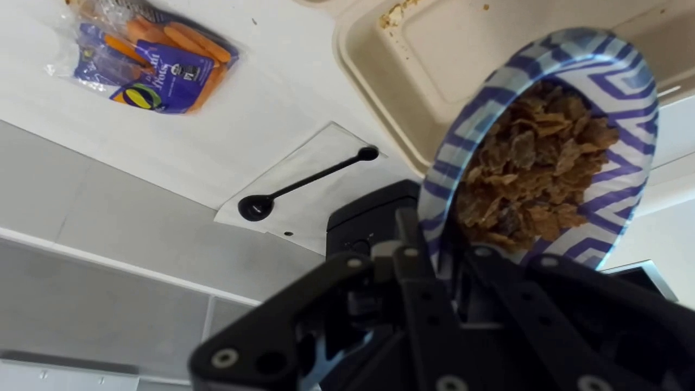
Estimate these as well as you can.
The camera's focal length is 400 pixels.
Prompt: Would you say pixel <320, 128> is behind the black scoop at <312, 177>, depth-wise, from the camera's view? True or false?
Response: False.

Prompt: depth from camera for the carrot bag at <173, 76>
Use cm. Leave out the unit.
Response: 28.6

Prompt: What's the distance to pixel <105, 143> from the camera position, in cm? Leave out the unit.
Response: 40.0

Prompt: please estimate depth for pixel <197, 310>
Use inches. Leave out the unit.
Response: 18.0

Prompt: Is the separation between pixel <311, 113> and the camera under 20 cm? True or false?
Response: False.

